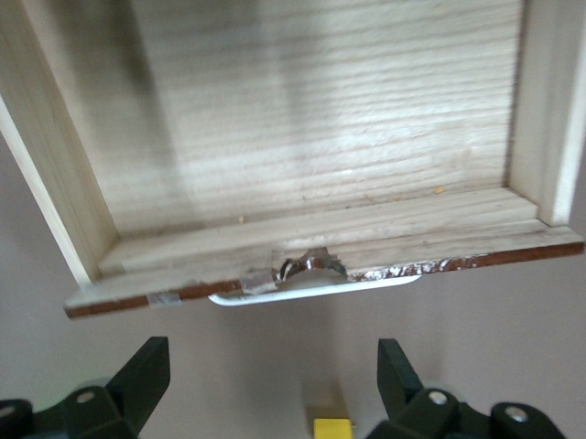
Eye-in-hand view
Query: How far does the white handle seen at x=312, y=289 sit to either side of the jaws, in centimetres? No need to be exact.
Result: Right: 2 cm
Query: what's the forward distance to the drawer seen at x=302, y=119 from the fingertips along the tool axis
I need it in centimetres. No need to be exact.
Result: 9 cm
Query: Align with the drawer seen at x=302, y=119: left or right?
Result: Right
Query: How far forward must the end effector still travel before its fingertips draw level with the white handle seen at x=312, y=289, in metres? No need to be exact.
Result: 0.09 m
